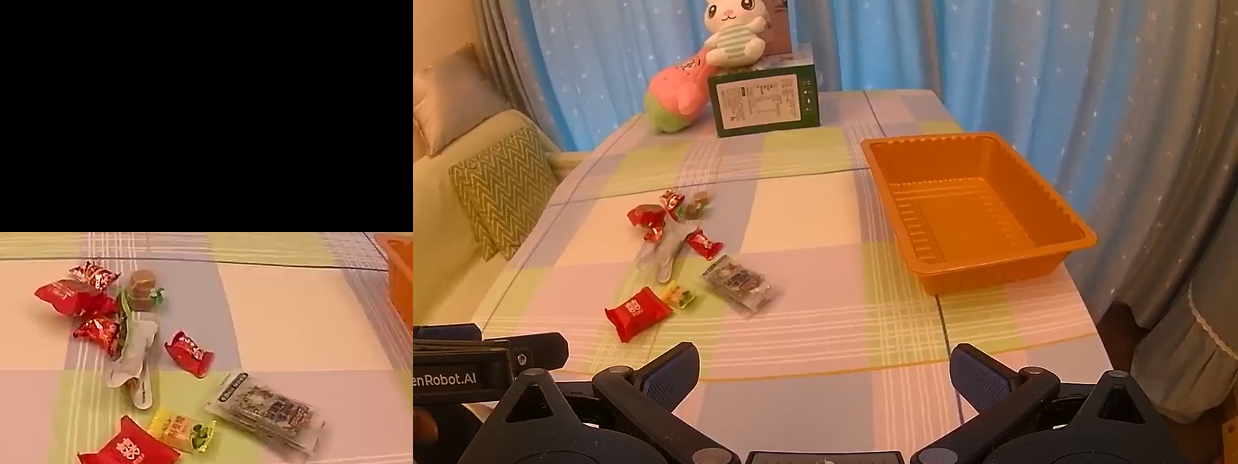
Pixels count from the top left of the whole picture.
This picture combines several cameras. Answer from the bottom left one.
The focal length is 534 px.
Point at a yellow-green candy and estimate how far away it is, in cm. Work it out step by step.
Pixel: (182, 433)
Opposite edges: (149, 423), (211, 441)
Size in pixels = √((211 − 149)² + (441 − 423)²) = 65 px
Real size ≈ 4.7 cm
Depth = focal length × real size ÷ size in pixels = 534 × 4.7 ÷ 65 = 38.6 cm
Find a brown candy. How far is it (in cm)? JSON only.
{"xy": [145, 280], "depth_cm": 51.2}
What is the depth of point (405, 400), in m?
0.445
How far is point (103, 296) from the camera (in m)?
0.462
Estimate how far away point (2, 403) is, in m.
0.392
